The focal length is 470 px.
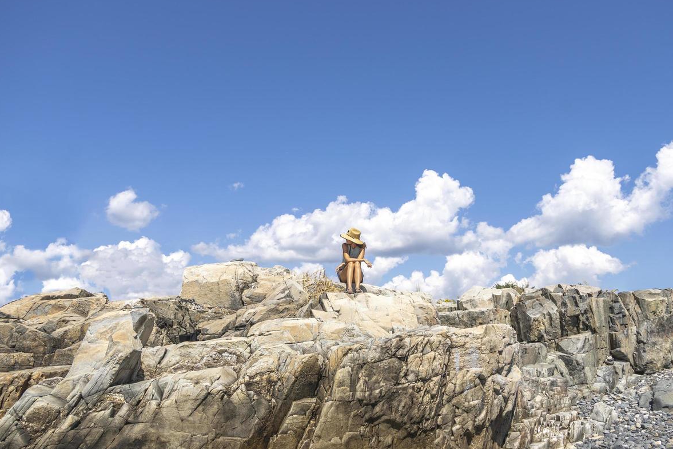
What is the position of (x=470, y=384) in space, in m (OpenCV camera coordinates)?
(3.51, 4.18, 12.18)

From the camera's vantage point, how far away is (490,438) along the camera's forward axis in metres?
12.6

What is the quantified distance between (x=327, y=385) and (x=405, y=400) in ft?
6.36

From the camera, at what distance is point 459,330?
1289 centimetres

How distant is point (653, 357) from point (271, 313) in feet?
60.3

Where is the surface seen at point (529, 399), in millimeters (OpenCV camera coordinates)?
(6622, 6015, 15914)

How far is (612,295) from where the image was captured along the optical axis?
23995 millimetres

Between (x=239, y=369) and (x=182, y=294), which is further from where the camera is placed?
(x=182, y=294)

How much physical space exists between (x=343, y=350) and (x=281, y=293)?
728cm

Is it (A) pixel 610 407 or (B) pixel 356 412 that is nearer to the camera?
(B) pixel 356 412

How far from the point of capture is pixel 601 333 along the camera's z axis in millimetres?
22515

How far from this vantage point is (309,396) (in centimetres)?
1133

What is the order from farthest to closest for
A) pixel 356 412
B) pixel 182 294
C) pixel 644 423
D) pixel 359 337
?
pixel 182 294
pixel 644 423
pixel 359 337
pixel 356 412

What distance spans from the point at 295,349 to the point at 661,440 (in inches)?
467

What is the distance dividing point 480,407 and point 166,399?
7746 millimetres

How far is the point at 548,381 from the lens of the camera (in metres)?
18.3

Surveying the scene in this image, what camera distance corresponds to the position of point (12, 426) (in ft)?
33.7

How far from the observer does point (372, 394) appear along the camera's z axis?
36.6 ft

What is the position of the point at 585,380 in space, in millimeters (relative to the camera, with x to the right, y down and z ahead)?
(10936, 6877, 20304)

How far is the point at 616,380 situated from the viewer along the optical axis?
69.1 ft

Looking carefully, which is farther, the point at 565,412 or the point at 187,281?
the point at 187,281

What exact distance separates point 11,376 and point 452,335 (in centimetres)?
1182

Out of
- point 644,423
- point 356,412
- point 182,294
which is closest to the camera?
point 356,412
